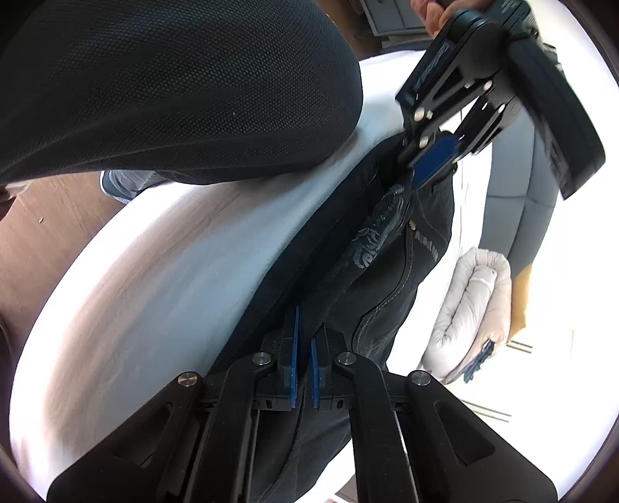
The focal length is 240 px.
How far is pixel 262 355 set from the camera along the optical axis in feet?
0.263

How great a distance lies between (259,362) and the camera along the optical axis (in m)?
0.076
